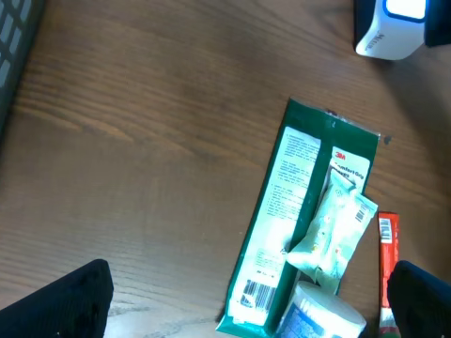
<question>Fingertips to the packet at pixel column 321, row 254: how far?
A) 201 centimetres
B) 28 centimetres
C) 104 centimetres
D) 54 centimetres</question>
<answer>B) 28 centimetres</answer>
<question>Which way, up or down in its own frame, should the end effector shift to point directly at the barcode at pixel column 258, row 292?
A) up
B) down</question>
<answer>B) down</answer>
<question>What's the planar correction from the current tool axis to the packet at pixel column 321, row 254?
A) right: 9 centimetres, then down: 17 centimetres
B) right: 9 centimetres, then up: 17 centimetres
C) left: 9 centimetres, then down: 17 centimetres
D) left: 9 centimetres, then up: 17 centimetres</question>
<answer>A) right: 9 centimetres, then down: 17 centimetres</answer>
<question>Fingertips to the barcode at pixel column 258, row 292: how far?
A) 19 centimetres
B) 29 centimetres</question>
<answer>B) 29 centimetres</answer>
